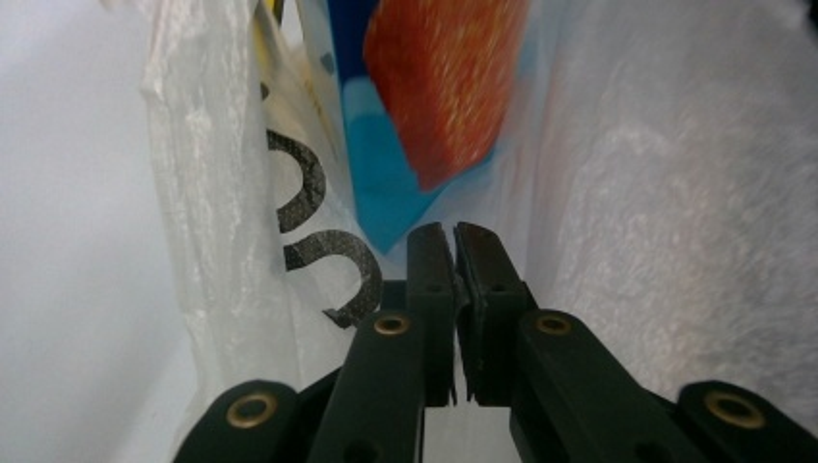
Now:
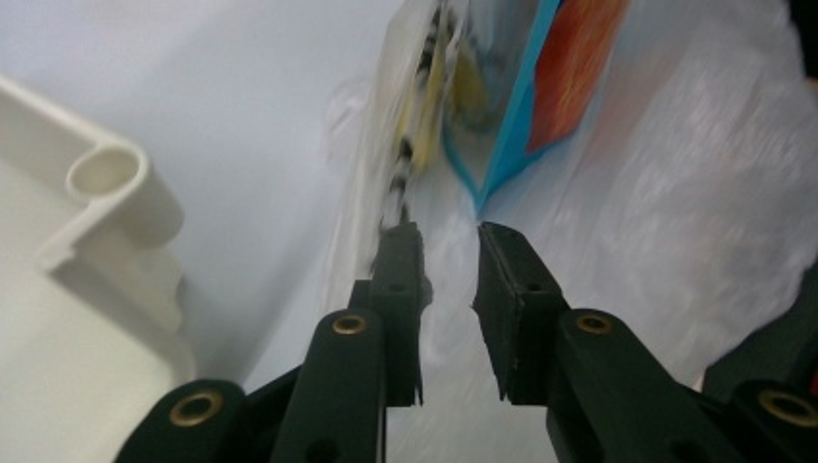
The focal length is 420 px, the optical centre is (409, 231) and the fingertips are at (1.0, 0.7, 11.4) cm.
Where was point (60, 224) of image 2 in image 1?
out of view
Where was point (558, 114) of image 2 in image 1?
[451, 142]
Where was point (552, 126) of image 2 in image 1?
[448, 157]
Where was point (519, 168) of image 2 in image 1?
[423, 209]
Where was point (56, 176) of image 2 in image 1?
out of view
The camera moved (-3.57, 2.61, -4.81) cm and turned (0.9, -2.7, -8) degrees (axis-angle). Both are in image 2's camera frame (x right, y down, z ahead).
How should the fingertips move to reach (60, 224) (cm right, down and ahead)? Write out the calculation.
In image 1: out of view, so can't triangulate
Depth by eye ≈ 18.3 cm
Right of the camera ≈ -15.4 cm
Down from the camera ≈ -0.3 cm
From the fingertips = (right, down, depth) − fingertips = (-15.4, -0.3, 18.3) − (1.0, 0.7, 11.4) = (-16.4, -1.0, 6.9) cm
Would the fingertips close on that exact spot? no
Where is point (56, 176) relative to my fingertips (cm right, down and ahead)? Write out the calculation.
In image 1: out of view, so can't triangulate
Depth by eye ≈ 16.3 cm
Right of the camera = (x − centre x) × depth ÷ focal length = (56 − 409) × 16.3 ÷ 420 = -13.7 cm
Down from the camera = (y − centre y) × depth ÷ focal length = (176 − 231) × 16.3 ÷ 420 = -2.1 cm
From the fingertips = (right, down, depth) − fingertips = (-13.7, -2.1, 16.3) − (1.0, 0.7, 11.4) = (-14.7, -2.8, 4.9) cm
Would the fingertips close on that exact spot? no
